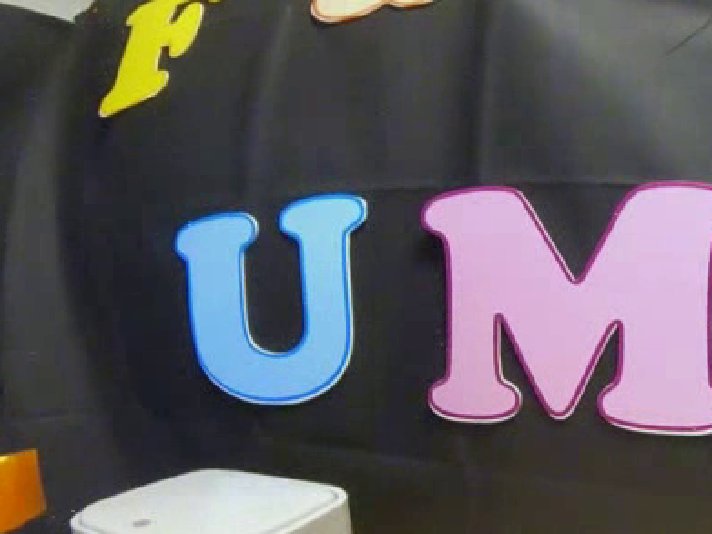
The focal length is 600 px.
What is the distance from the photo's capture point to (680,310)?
1.718ft

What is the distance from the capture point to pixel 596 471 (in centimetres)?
55.7

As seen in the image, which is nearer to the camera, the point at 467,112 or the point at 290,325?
the point at 467,112

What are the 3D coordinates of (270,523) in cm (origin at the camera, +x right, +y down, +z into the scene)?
(-7.2, 20.4, 38.7)

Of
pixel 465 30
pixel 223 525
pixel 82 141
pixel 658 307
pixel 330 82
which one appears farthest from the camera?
pixel 82 141

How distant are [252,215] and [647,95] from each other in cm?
55.1

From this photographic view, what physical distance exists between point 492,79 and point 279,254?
0.380 metres

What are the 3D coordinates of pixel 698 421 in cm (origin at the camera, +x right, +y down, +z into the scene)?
(34.9, 16.7, 49.9)

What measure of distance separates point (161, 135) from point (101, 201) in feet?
0.488

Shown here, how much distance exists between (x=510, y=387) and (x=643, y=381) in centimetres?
14.8

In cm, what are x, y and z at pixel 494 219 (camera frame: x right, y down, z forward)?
(15.1, -6.3, 64.6)

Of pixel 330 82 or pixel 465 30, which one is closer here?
pixel 465 30

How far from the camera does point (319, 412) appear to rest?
75.1 cm

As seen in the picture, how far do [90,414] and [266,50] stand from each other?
2.337 ft

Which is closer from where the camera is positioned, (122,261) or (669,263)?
(669,263)

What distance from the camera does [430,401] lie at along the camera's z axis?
662mm

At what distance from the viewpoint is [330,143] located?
80.7 centimetres

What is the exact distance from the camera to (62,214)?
909mm

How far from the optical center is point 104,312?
898mm

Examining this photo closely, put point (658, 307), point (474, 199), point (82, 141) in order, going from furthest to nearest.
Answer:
point (82, 141) > point (474, 199) > point (658, 307)

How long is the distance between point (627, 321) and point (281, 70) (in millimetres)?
681

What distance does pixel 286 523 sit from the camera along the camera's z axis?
393mm

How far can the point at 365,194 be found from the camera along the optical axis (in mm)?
756
